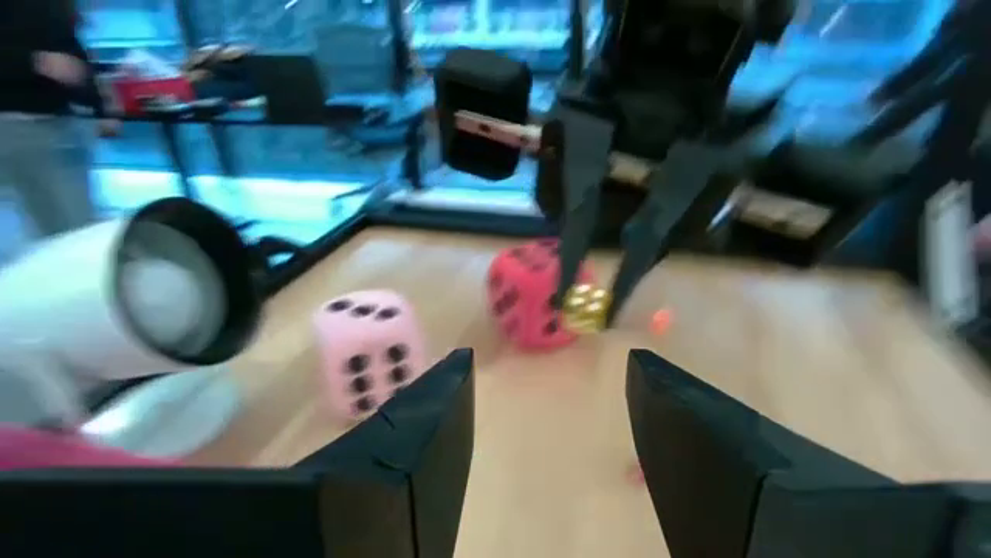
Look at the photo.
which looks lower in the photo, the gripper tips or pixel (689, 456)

pixel (689, 456)

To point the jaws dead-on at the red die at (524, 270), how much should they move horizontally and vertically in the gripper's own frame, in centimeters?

right by 1.0 centimeters, down by 8.6 centimeters

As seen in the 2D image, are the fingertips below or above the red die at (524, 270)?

below

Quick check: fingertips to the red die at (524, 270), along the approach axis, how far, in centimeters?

32.9 centimeters

